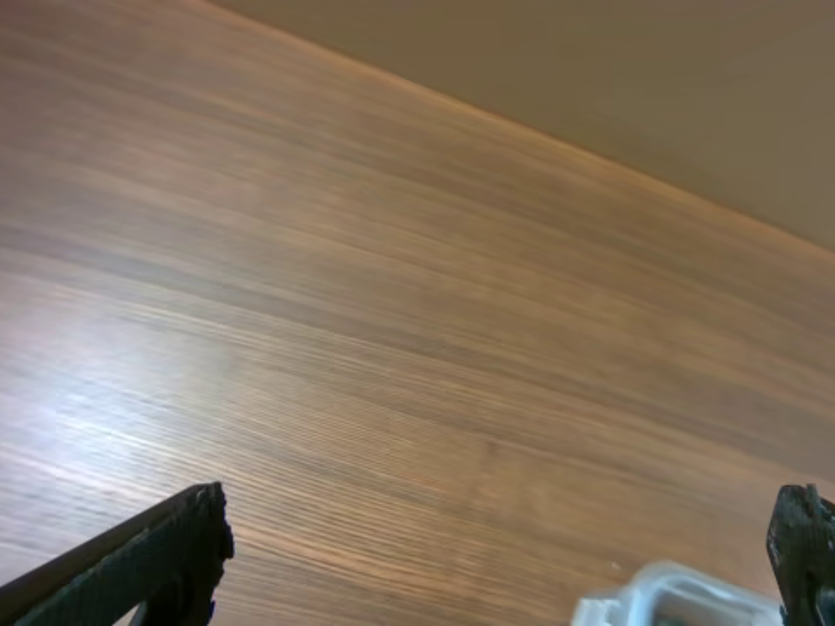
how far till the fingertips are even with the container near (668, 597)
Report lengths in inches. 4.2
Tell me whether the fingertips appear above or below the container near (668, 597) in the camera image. above
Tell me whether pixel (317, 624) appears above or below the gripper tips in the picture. below
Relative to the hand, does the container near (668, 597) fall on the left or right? right
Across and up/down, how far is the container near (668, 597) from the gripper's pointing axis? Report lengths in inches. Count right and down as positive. 3.1, 6.4
